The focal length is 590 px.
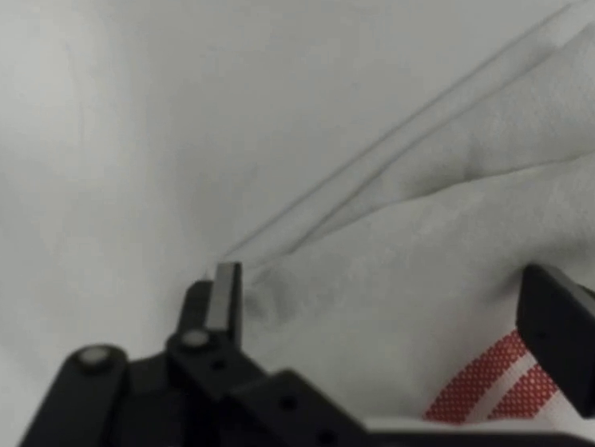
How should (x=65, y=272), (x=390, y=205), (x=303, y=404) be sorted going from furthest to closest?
(x=65, y=272) > (x=390, y=205) > (x=303, y=404)

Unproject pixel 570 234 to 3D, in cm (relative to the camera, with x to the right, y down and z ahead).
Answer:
(7.1, 0.3, 15.6)

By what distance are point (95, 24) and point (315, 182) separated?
0.275 feet

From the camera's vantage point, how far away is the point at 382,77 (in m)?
0.18

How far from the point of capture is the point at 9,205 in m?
0.19

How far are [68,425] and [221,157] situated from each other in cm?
11.1

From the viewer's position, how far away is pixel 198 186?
0.626 ft

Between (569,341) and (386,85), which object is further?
(386,85)

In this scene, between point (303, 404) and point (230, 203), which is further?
point (230, 203)

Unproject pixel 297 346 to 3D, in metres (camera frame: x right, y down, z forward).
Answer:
(0.000, 0.037, 0.177)

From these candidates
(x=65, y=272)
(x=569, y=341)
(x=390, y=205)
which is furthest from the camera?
(x=65, y=272)

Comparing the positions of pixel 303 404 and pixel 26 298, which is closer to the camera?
pixel 303 404

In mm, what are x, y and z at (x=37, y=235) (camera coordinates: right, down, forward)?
(-87, 4, 192)

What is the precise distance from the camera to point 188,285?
0.656ft

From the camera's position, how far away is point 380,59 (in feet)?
0.60

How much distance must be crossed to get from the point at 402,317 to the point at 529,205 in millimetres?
46

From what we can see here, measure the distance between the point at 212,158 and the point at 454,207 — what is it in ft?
0.25

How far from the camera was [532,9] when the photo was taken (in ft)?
0.60

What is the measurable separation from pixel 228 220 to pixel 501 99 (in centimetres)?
9.2

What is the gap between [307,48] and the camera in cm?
18.1

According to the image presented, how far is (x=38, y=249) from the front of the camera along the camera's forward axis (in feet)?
0.63

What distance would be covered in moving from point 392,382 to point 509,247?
0.05 meters

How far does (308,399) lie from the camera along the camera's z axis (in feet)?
0.31
